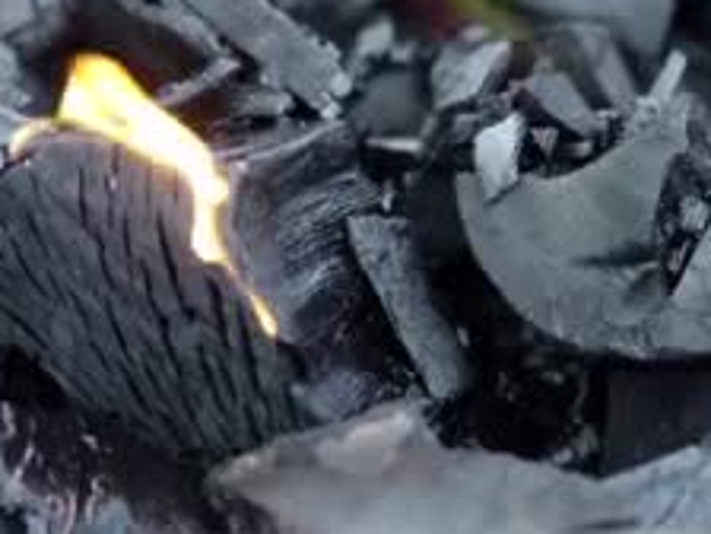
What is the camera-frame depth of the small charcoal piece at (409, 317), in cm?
56.0
